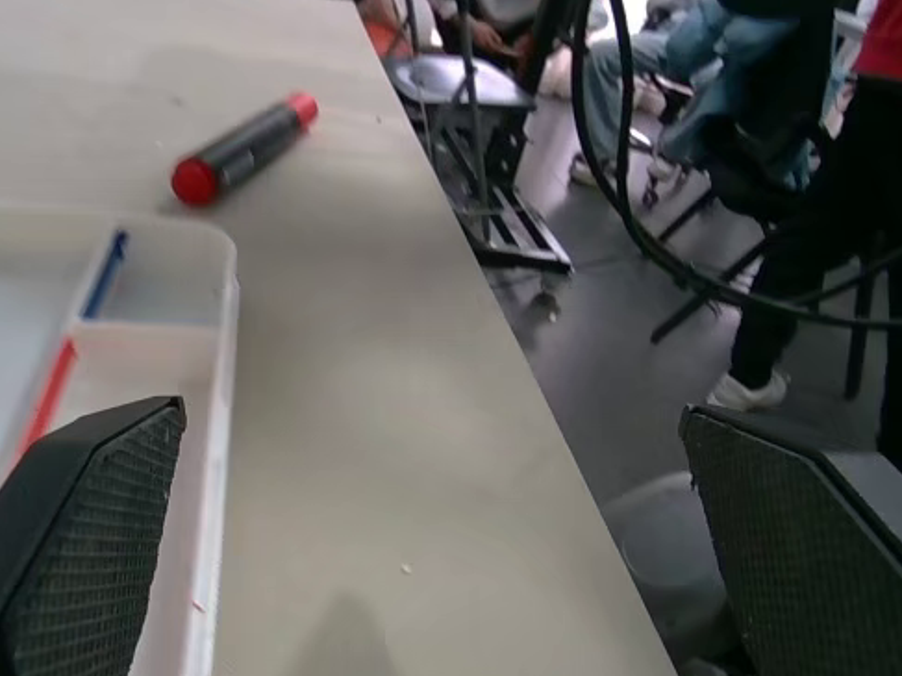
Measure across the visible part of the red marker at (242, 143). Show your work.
True size: about 2.1 cm
Edge pixels: (232, 127), (259, 171)
Size in the image = sqrt((259 - 232)^2 + (171 - 127)^2) = 52 px
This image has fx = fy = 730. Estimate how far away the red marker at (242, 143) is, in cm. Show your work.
Depth = focal length * true size / size in the image = 730 * 2.1 / 52 = 29.5 cm
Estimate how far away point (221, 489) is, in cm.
17.0
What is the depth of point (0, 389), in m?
0.183
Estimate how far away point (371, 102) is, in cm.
45.7
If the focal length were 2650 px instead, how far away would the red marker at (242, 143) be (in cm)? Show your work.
Depth = focal length * true size / size in the image = 2650 * 2.1 / 52 = 107.0 cm
